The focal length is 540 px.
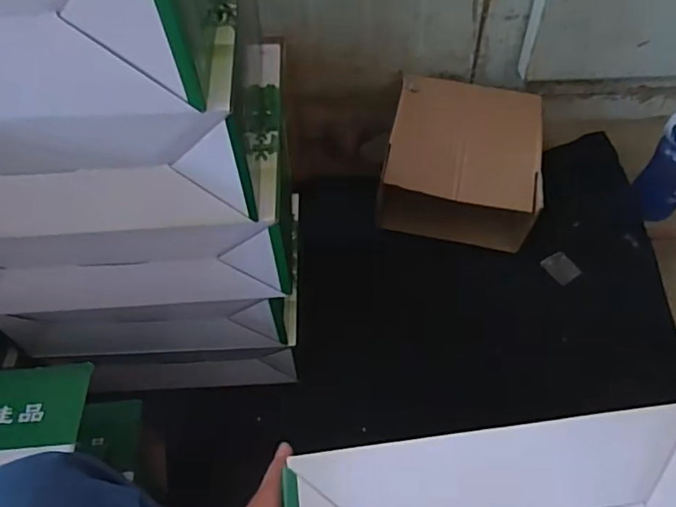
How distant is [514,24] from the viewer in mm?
936

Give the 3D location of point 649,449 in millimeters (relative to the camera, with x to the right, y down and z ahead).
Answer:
(254, 159, 425)

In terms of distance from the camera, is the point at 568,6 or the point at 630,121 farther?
the point at 630,121

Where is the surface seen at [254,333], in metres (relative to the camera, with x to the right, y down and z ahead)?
(-0.108, 0.105, 0.714)

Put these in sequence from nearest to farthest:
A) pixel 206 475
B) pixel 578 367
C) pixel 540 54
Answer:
pixel 206 475 < pixel 578 367 < pixel 540 54

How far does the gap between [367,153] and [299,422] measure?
0.550m

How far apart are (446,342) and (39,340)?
0.557m

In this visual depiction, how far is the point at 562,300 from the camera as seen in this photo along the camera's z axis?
35.05 inches

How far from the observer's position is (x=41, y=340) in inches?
28.05

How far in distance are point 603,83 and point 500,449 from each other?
33.69 inches

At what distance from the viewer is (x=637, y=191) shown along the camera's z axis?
0.916 metres

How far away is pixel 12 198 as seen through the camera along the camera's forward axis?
0.511 meters

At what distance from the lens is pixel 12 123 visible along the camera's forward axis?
1.539 ft

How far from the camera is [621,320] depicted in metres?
0.870

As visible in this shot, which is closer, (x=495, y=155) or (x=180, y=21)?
(x=180, y=21)

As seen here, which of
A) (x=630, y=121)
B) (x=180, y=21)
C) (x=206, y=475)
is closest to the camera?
(x=180, y=21)

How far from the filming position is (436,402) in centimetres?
79.7

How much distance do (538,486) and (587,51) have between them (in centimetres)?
78.8

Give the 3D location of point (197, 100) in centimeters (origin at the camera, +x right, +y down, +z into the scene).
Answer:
(-9.4, -10.2, 37.3)

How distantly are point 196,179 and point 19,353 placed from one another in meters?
0.458

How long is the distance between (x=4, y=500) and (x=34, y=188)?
0.283 meters

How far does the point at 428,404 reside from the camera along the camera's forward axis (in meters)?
0.798

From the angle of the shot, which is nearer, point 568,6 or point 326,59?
point 568,6
